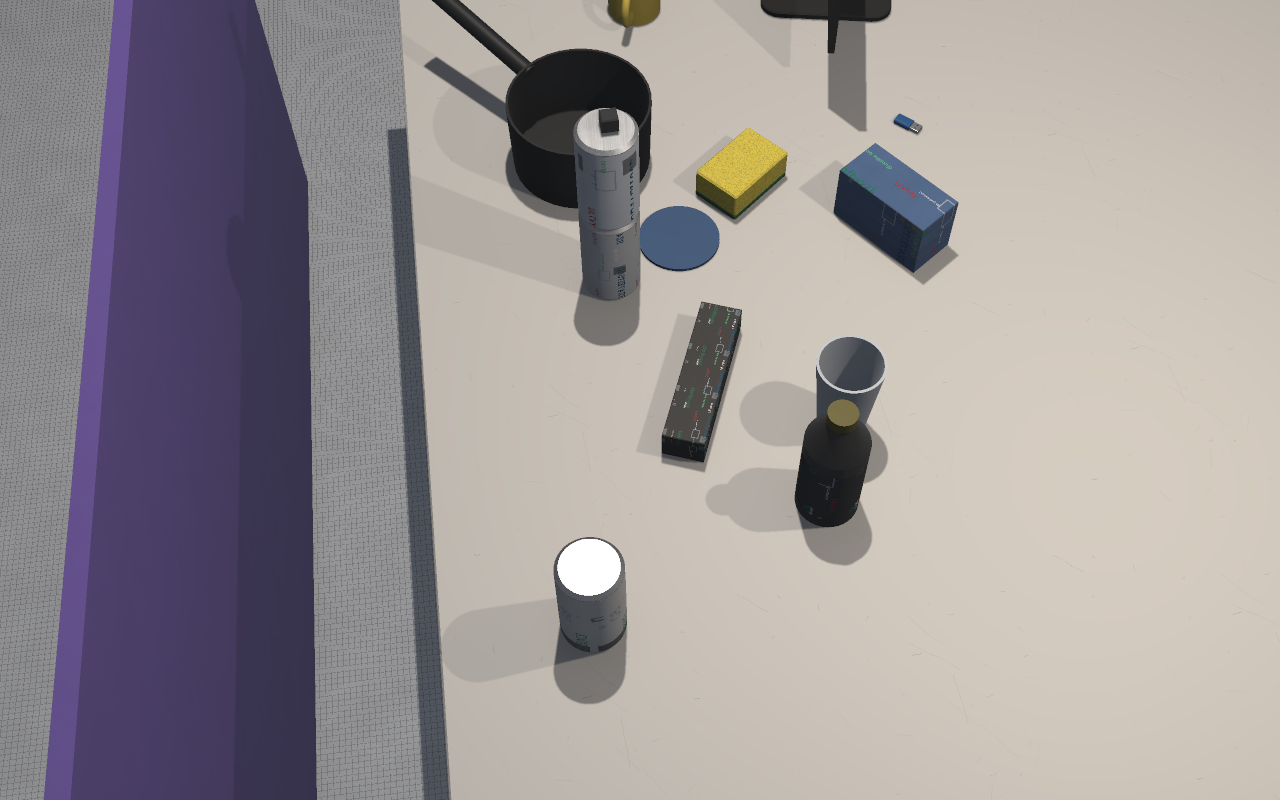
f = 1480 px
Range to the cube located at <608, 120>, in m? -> 1.47
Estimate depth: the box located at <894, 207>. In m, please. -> 1.65
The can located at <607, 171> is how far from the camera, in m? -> 1.49
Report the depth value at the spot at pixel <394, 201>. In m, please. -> 2.75
